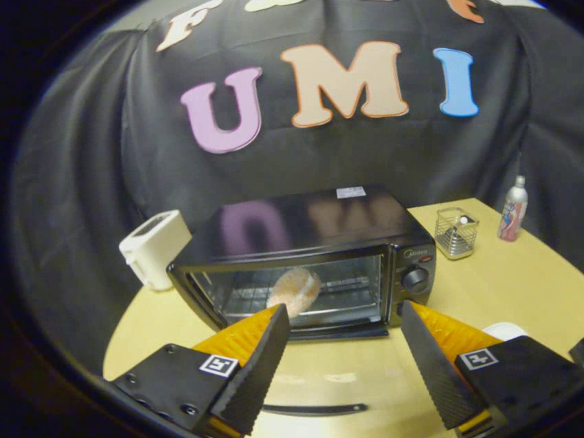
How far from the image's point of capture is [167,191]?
796 millimetres

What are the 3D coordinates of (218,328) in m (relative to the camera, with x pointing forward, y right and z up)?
(0.310, -0.130, -0.197)

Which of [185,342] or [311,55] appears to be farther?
[311,55]

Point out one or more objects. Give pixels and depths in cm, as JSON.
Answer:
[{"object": "bun", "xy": [294, 290], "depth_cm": 28.2}]

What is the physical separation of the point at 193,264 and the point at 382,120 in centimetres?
63.4

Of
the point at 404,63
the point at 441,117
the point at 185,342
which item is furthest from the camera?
the point at 441,117

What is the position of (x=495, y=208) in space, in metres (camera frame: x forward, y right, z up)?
(0.655, 0.834, 0.055)

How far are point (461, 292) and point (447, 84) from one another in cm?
69.6

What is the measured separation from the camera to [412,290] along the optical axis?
215 millimetres

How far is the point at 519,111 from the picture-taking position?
42.2 centimetres

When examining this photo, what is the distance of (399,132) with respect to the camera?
58.0cm

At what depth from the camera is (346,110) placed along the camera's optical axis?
1.860 ft

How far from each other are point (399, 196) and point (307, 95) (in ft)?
1.572

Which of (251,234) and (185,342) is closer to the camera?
(251,234)

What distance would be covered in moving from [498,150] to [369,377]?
2.992 feet

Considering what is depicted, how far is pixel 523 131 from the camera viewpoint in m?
0.464

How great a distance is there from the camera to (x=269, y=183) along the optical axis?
2.397ft

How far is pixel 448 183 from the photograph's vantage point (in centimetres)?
62.9
